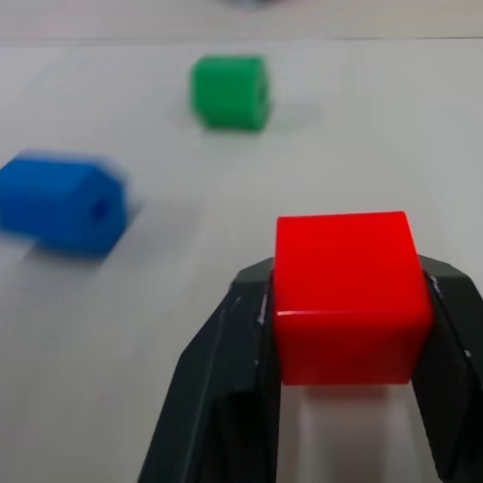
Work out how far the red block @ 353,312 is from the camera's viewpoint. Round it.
3 in.
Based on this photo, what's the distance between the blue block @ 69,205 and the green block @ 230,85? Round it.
3 in.
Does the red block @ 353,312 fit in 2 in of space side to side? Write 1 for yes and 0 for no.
1
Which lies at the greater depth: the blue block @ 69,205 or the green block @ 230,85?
The green block.
